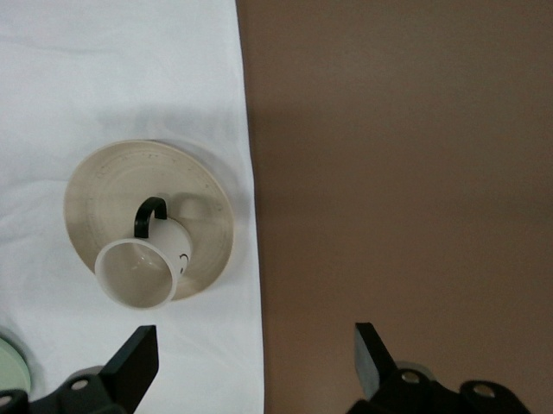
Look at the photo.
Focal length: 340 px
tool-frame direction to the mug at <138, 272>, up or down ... Down
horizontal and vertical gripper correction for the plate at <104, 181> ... Left: 212 millimeters and up: 63 millimeters
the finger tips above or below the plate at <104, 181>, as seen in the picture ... Below
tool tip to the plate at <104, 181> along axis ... 276 millimeters
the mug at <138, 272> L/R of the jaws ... Left
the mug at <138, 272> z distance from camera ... 466 millimeters
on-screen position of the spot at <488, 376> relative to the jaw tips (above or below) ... Below
